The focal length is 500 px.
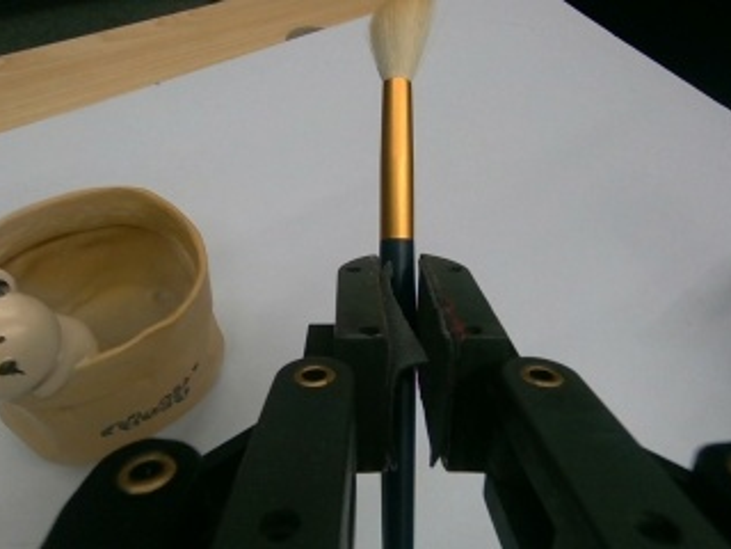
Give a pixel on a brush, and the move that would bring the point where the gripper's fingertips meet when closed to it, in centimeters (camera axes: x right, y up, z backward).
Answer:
(396,161), offset (0.0, 2.9, 2.0)

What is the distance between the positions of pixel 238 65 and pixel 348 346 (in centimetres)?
32.6

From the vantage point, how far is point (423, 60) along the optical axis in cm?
39.2

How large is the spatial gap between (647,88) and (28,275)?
1.547ft

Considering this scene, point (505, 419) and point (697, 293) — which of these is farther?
point (697, 293)

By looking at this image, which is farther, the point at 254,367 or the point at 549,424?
the point at 254,367

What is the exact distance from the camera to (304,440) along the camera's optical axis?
2.32 inches

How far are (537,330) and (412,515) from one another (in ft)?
0.66

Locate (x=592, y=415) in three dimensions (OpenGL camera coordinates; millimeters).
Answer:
(29, -18, -64)

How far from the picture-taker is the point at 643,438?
24.6 centimetres

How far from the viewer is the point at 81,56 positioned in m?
0.35

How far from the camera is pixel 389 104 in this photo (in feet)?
0.31

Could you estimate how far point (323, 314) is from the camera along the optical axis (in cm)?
25.0

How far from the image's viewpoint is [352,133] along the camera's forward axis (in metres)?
0.33

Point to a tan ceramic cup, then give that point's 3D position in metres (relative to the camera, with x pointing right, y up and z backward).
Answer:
[99, 314], at (-0.117, -0.018, -0.213)

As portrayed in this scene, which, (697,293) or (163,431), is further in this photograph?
(697,293)

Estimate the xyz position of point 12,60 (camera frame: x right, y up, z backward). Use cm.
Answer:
(-24.7, 14.9, -33.6)

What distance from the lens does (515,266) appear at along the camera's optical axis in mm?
292
